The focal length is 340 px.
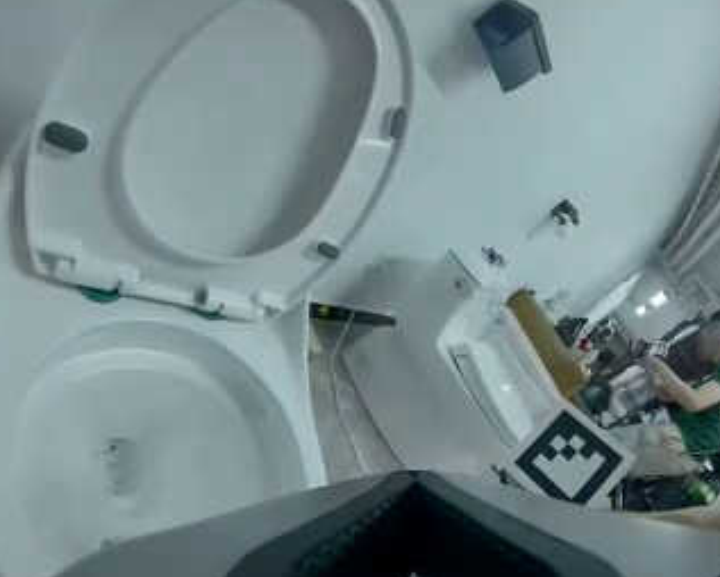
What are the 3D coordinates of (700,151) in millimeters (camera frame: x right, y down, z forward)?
(2393, -1033, 1678)

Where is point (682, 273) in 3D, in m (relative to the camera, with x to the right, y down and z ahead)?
(4.566, -0.257, 3.672)

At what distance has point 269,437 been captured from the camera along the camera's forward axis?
452 millimetres

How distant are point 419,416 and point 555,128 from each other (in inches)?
44.37

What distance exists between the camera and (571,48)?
2.462 ft

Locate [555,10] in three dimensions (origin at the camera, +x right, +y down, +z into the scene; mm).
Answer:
(456, -699, 634)

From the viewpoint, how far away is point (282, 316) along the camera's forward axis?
0.525 metres

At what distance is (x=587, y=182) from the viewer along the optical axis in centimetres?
143.3

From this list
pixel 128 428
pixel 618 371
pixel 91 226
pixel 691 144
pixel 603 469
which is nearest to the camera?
pixel 603 469

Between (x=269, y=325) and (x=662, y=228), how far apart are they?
418.0 centimetres

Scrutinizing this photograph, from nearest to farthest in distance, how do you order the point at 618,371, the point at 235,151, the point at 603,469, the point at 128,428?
the point at 603,469 < the point at 235,151 < the point at 128,428 < the point at 618,371

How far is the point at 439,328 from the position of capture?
3.560ft

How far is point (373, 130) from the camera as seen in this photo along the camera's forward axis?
400 millimetres

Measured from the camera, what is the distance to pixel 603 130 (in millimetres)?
1129

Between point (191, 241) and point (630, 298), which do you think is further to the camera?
point (630, 298)

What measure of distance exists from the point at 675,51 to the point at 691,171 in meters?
1.749

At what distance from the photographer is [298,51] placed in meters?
0.324

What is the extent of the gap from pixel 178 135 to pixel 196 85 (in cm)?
5.1

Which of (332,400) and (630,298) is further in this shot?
(630,298)

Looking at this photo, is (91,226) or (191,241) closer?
(91,226)

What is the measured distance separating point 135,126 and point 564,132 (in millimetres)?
1296

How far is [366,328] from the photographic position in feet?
4.883

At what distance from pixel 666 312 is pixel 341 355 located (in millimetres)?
5745
